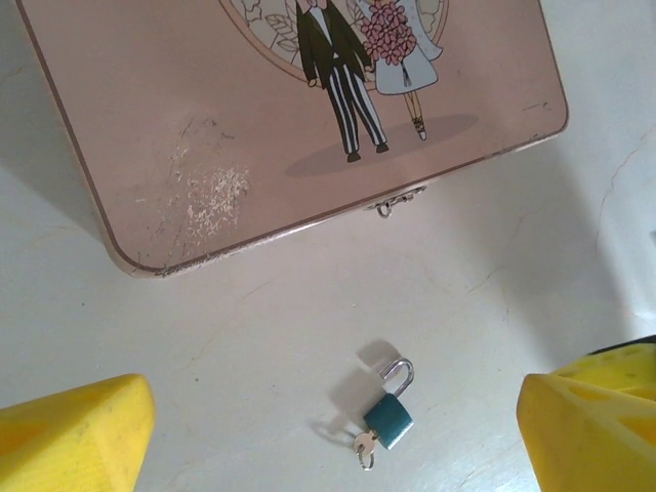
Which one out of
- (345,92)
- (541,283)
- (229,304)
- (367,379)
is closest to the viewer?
(345,92)

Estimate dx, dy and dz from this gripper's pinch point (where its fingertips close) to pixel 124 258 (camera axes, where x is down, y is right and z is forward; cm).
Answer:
(-3.1, -6.5, 3.2)

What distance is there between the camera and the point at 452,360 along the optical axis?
0.292 metres

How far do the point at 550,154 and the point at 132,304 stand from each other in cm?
34.8

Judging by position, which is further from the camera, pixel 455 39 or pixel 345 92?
pixel 455 39

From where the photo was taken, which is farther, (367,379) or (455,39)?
(367,379)

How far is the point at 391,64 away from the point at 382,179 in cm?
5.2

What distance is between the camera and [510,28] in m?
0.210

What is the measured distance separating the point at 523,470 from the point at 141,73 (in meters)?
0.373

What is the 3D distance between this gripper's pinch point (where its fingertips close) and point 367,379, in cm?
17.6

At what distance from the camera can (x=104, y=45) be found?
4.95 inches

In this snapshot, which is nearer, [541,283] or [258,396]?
[258,396]

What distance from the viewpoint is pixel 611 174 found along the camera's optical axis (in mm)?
391

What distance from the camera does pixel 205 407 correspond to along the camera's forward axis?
21.5 centimetres

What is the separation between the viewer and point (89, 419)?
0.072 m

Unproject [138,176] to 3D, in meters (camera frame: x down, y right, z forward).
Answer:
(-0.022, -0.061, 0.129)

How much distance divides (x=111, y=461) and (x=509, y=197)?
12.68 inches

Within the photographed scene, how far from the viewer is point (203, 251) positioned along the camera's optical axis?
136 millimetres

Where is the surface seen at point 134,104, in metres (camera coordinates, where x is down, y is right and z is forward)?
(-0.046, -0.063, 0.129)

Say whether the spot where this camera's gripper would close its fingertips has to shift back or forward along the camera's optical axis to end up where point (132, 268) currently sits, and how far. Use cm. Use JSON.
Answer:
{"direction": "forward", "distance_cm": 3.3}

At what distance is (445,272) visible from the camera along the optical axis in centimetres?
29.2

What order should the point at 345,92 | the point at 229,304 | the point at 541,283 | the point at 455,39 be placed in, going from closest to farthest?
the point at 345,92, the point at 455,39, the point at 229,304, the point at 541,283

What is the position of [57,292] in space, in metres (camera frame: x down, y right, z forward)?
(0.022, -0.128, 0.188)

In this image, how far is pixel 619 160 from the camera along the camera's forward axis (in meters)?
0.399

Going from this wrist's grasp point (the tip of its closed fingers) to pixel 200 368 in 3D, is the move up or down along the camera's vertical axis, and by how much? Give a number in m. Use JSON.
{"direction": "down", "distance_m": 0.031}

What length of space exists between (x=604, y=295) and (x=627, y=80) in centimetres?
22.6

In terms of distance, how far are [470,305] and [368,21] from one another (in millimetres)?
213
